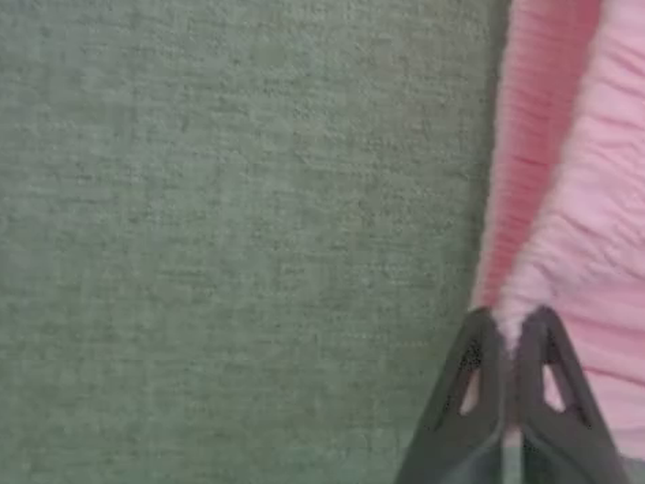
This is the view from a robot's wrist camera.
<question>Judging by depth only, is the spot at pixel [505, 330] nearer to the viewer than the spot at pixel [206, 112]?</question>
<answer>yes</answer>
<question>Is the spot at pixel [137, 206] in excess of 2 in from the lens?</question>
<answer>yes</answer>
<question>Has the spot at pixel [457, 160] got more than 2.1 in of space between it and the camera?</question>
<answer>yes</answer>
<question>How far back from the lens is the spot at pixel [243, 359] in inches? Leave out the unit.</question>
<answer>4.8</answer>
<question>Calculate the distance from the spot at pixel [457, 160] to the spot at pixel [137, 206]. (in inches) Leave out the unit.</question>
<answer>2.3</answer>
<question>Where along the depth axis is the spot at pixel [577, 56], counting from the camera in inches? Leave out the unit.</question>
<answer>5.2</answer>
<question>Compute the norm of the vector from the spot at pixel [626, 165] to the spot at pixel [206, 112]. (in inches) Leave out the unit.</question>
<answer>3.0</answer>
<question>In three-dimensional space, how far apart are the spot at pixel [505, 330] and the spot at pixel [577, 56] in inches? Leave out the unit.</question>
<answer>2.5</answer>
